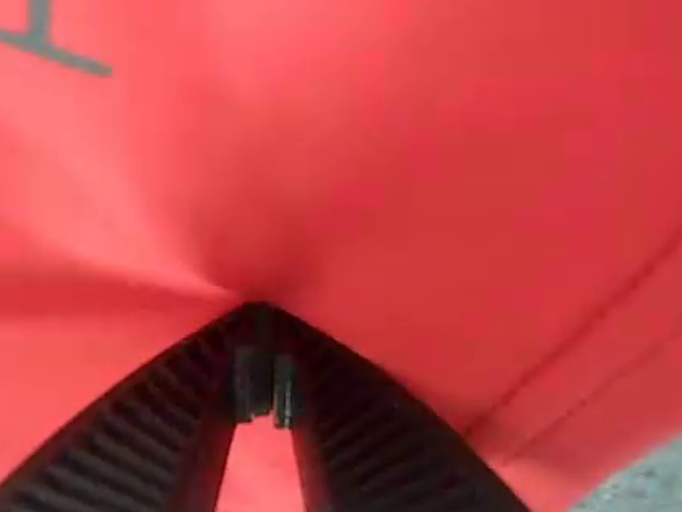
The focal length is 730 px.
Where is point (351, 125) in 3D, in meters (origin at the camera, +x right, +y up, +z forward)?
(0.002, 0.020, 0.111)

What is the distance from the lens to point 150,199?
12.2 cm

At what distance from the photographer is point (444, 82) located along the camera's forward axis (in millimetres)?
106

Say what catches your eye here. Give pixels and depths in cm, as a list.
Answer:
- red shirt (323, 62): 10.5 cm

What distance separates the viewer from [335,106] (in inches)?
4.29

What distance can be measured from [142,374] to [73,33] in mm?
52

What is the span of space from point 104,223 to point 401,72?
0.057m

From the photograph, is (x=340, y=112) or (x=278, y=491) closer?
(x=340, y=112)

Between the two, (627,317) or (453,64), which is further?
(627,317)

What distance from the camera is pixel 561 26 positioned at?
9.9cm

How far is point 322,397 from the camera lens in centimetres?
10.9

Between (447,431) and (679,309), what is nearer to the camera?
(447,431)

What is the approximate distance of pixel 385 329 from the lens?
134mm

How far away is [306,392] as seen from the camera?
0.110 metres

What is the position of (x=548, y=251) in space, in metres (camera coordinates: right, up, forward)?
(0.034, 0.001, 0.121)

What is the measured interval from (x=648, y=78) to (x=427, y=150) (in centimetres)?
3.2

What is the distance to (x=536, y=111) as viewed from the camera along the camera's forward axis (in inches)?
4.23
